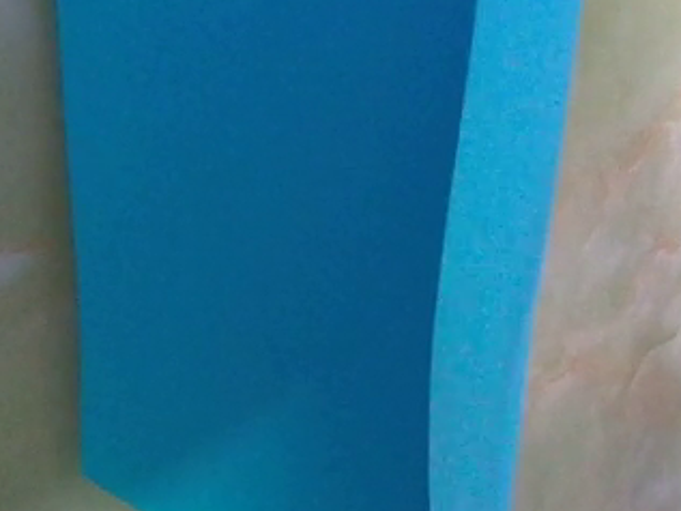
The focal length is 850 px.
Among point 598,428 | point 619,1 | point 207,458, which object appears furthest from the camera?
point 598,428

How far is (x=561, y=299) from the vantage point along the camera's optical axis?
179 millimetres

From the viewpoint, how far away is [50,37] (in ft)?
0.31

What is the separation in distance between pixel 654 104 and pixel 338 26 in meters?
0.13

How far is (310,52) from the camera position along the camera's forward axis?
0.266 ft

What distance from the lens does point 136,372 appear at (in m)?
0.10

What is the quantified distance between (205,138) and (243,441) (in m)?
0.03

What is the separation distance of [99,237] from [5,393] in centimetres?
2.1

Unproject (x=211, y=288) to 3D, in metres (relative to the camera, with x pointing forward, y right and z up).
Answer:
(0.092, -0.014, -0.004)

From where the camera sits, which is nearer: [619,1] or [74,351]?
[74,351]

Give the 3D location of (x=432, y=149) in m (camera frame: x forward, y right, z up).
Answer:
(0.077, 0.008, 0.010)

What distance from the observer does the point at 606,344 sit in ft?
0.65

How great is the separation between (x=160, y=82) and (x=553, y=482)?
0.473 ft

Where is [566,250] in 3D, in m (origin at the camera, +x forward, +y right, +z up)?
(0.176, 0.048, 0.001)

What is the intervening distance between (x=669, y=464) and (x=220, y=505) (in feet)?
0.61

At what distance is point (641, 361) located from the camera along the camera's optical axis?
21.3cm

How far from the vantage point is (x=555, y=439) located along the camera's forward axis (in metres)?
0.19

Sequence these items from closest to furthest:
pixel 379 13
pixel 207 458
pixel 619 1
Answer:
pixel 379 13 → pixel 207 458 → pixel 619 1

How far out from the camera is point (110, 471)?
10.6cm

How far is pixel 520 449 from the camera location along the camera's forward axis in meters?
0.18

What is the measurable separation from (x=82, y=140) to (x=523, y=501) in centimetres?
13.3

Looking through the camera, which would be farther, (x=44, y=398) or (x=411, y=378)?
(x=44, y=398)
